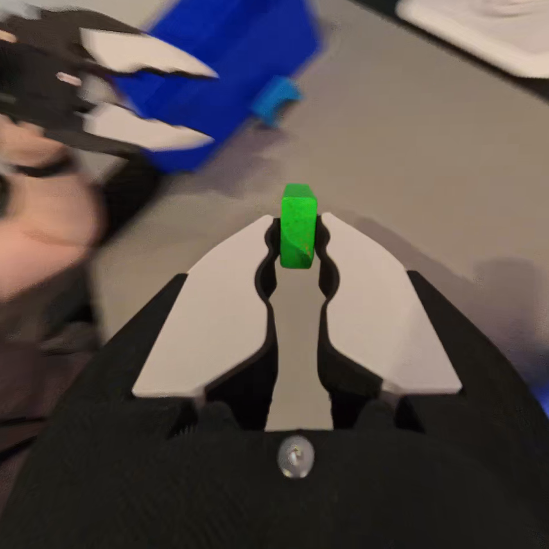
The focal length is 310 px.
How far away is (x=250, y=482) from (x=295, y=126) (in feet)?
1.387

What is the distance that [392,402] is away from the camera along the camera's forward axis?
0.213 feet

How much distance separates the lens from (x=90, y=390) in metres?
0.071

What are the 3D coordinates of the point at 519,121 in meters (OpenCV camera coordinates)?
(0.233, -0.147, 0.265)

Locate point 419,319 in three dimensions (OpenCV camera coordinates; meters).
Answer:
(0.037, 0.011, 0.079)

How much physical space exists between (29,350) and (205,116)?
432 mm

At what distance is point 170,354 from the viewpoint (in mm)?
76

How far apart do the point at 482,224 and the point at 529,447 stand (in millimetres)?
266

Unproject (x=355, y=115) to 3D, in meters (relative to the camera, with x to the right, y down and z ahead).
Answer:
(0.100, -0.198, 0.359)

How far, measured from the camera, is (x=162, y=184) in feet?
1.694

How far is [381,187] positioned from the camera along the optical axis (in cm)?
32.3

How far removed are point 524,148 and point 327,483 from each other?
1.110 feet

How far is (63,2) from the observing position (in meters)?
2.041

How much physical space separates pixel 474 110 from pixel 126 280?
19.84 inches

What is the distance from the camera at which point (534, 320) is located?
23.6cm

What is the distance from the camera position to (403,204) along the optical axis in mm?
307

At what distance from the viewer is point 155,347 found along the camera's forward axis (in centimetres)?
7.8

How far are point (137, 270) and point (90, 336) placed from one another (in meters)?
0.397
